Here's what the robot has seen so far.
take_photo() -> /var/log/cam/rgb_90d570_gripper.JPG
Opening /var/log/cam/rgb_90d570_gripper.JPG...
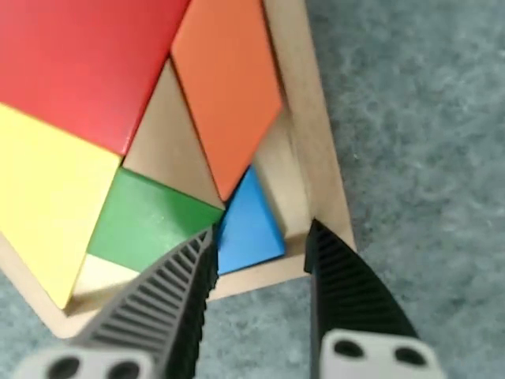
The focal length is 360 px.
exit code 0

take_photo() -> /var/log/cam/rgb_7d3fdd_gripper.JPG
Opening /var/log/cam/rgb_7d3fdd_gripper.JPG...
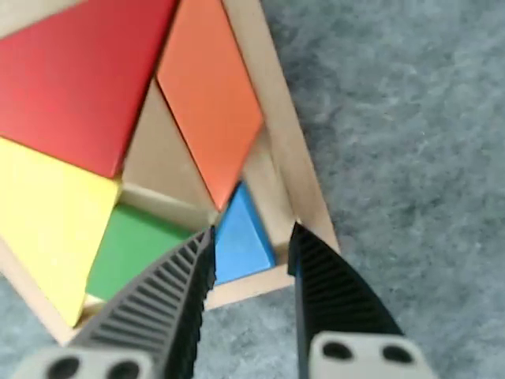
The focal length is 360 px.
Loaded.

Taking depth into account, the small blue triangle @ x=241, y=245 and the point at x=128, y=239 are forty-one millimetres apart.
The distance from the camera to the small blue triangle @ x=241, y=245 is one hundred thirty-five millimetres.
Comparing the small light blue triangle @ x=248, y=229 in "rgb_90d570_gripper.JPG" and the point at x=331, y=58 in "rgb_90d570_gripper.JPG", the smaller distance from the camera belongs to the point at x=331, y=58 in "rgb_90d570_gripper.JPG".
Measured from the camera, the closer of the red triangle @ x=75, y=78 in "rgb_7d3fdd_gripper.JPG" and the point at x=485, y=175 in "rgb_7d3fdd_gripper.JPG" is the red triangle @ x=75, y=78 in "rgb_7d3fdd_gripper.JPG".
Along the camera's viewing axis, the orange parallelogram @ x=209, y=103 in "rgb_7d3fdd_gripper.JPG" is one hundred twelve millimetres out.
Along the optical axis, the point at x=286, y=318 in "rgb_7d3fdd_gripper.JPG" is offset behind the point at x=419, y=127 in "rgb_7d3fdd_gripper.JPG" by thirty millimetres.
